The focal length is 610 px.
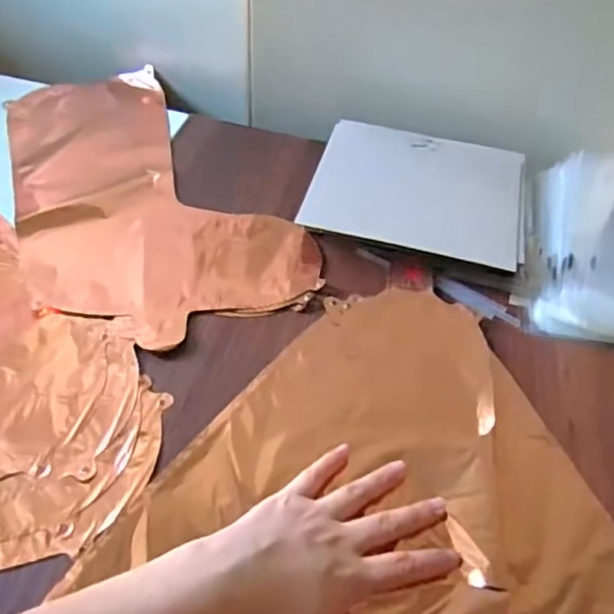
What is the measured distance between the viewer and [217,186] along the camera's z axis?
0.615m

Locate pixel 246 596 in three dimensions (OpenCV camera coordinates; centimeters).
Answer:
(-3.3, 15.6, 33.2)

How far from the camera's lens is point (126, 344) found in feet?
1.559

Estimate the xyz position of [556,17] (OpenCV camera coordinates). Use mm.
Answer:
(236, -274, 577)

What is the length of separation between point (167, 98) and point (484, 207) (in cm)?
40.0

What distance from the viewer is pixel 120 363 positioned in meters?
0.465

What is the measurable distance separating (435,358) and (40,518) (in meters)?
0.303

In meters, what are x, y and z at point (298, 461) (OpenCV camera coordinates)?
(-0.006, 0.109, 0.431)

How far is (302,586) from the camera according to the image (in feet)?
1.127

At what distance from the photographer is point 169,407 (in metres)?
0.447

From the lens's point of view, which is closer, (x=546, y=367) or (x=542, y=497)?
(x=542, y=497)

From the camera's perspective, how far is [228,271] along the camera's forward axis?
1.751 ft

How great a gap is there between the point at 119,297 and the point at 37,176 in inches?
7.55

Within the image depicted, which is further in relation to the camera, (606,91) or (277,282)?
(606,91)

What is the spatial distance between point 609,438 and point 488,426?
0.313 feet

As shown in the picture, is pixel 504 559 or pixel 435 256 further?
pixel 435 256

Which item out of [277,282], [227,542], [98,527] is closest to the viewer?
[227,542]

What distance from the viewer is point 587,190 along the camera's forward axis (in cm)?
58.5

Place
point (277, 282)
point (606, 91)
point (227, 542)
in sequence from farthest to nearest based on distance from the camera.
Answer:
point (606, 91), point (277, 282), point (227, 542)

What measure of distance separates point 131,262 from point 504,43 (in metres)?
0.428

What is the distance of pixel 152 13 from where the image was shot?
820 mm

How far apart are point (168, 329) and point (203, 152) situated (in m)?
0.247

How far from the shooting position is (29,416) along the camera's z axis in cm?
43.2
